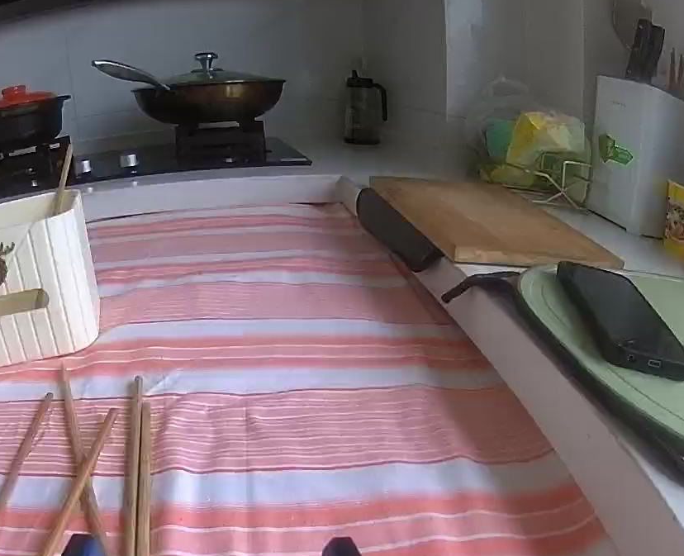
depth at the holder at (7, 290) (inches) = 13.8
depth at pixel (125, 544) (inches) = 8.7
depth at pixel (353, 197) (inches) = 31.3
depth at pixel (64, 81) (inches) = 45.6
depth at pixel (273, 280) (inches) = 21.5
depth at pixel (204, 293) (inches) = 19.6
